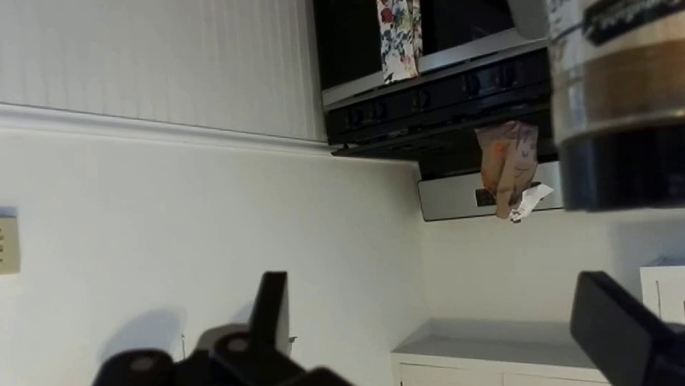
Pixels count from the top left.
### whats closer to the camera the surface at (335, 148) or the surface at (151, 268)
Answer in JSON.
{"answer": "surface at (151, 268)"}

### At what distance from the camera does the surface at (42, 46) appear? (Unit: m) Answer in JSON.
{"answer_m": 1.21}

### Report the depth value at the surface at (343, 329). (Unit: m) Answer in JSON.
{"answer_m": 1.82}

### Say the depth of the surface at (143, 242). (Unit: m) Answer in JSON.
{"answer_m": 1.32}

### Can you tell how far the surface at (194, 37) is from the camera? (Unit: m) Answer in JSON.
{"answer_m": 1.52}

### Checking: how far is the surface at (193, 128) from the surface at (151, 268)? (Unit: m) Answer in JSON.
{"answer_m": 0.40}

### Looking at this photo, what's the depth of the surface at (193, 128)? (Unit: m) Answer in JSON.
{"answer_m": 1.47}

